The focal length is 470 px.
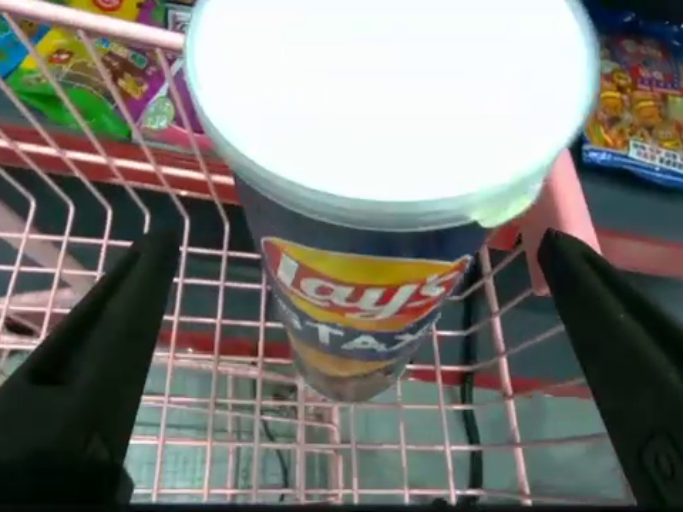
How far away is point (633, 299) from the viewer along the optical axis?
3.89 inches

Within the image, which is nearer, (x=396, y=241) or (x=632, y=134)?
(x=396, y=241)

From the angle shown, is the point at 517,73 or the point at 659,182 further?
the point at 659,182

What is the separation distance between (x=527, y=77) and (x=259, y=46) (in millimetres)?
44

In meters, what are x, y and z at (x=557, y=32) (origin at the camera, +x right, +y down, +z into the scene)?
(0.036, -0.038, 0.079)

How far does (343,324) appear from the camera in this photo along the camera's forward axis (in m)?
0.115

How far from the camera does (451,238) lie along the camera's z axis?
8.0 centimetres

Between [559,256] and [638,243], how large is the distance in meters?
0.415

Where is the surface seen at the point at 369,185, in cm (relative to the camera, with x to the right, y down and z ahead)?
(0.4, -1.0, 6.9)

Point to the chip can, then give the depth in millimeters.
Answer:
(386, 169), 70 millimeters

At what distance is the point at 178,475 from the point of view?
747 millimetres

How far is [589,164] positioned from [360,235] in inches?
18.41

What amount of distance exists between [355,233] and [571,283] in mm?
67

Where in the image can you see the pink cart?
(14, 285)

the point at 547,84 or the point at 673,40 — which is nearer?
the point at 547,84

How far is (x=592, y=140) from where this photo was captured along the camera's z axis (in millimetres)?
462

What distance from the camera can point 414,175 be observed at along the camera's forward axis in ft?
0.228

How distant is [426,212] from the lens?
7.1 centimetres

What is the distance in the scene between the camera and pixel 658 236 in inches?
18.19
